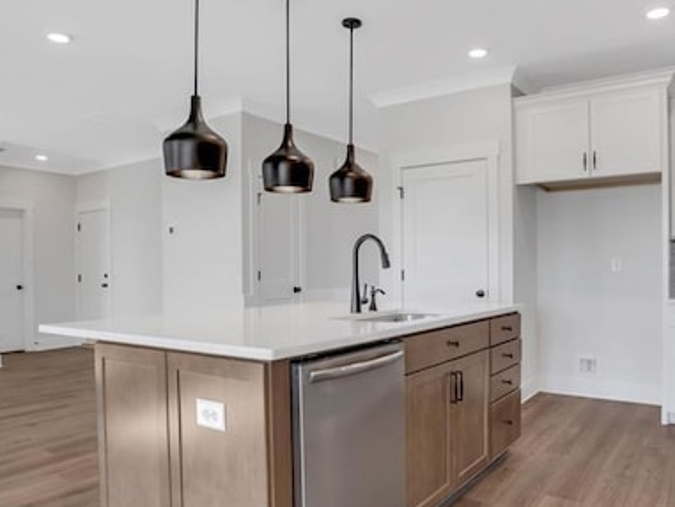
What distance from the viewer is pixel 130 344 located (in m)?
1.93

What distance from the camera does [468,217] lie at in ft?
13.9

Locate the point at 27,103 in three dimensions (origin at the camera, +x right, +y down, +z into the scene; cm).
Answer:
(-275, -133, 514)

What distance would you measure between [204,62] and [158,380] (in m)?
2.93

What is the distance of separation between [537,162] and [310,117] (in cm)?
240

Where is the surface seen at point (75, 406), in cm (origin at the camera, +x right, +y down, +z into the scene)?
(-218, 129, 465)

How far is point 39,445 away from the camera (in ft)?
12.0

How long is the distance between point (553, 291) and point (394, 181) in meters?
1.67

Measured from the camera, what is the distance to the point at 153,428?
1.86 metres

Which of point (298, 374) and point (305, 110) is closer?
point (298, 374)

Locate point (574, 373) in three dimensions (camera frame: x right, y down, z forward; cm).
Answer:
(204, 103, 443)

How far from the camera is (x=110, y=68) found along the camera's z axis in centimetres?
426

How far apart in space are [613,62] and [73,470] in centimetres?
449

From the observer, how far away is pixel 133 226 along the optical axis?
756 cm

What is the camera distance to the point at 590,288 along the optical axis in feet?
14.3

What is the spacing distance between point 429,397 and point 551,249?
2813 mm

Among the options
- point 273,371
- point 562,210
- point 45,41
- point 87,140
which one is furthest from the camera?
point 87,140

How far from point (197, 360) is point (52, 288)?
7280 millimetres

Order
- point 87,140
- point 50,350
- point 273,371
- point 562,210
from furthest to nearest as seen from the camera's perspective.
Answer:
point 50,350, point 87,140, point 562,210, point 273,371

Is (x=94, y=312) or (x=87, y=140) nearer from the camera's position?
(x=87, y=140)

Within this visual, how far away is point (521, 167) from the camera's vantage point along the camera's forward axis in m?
4.08

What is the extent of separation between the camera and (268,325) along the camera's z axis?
213 centimetres

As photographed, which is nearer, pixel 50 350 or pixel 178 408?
pixel 178 408
